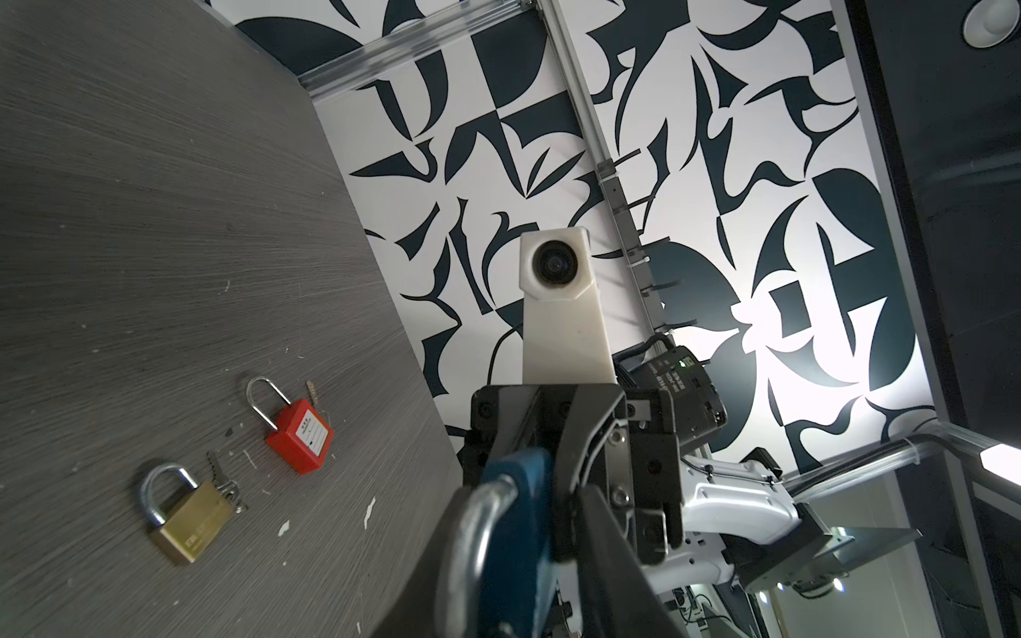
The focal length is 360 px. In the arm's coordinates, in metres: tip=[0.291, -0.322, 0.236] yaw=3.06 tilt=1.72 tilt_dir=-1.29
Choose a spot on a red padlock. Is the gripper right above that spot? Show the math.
Red padlock: at (299, 439)
Going straight down, the gripper lands at: (520, 511)
Offset right in the image ≈ -0.012 m
Offset up in the image ≈ 0.199 m
Image right, in the arm's axes = (cos(yaw), sin(yaw)) = (cos(3.06), sin(3.06)) = (-0.997, 0.082)
Image up, in the arm's axes = (-sin(yaw), cos(yaw)) = (-0.082, -0.997)
Move = offset right · image right + offset up · image up = -0.012 · (-0.997, 0.082) + 0.199 · (-0.082, -0.997) = (-0.004, -0.199) m
Goal = tip + move = (0.291, -0.322) + (-0.004, -0.199) = (0.287, -0.521) m
Length of the move = √((-0.004)² + (-0.199)²) = 0.199 m
Lined up (within 0.02 m)? 0.199 ≥ 0.02, so no
